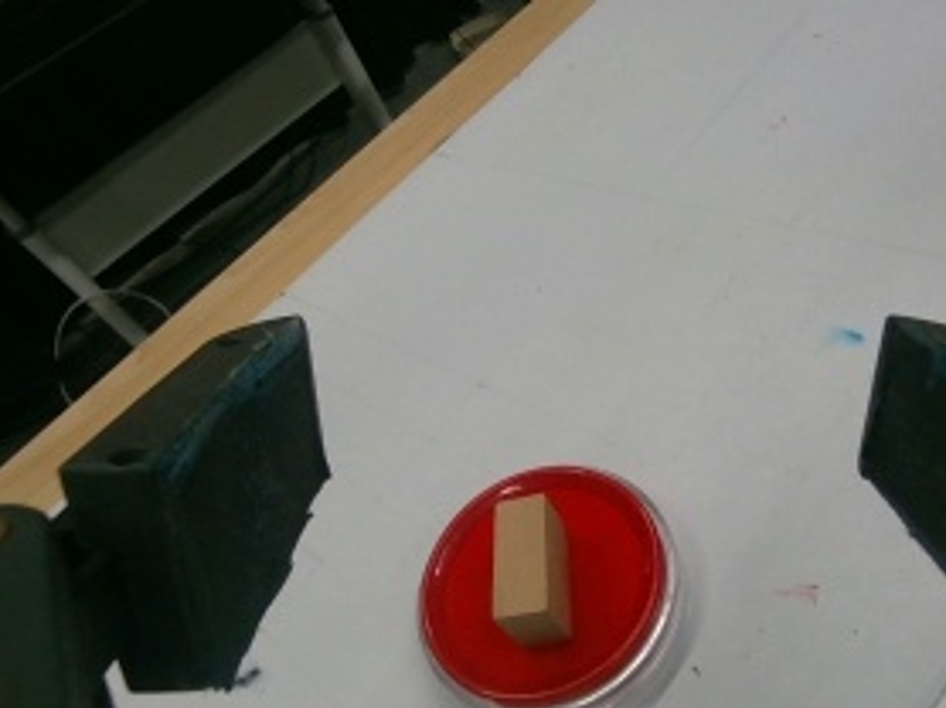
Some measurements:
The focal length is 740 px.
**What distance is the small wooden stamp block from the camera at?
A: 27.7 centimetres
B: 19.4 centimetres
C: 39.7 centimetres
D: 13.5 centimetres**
B: 19.4 centimetres

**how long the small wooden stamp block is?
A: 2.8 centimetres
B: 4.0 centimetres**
B: 4.0 centimetres

